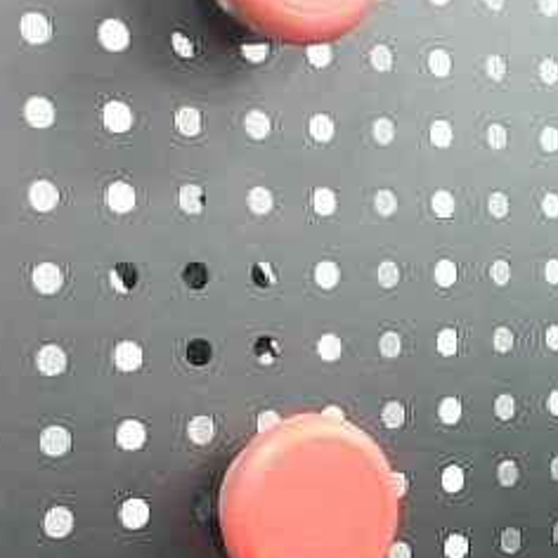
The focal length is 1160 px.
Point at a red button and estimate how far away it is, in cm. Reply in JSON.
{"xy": [308, 504], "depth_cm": 23.1}
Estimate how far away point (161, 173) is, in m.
0.234
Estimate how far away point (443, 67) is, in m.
0.265
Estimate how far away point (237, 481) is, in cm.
22.7
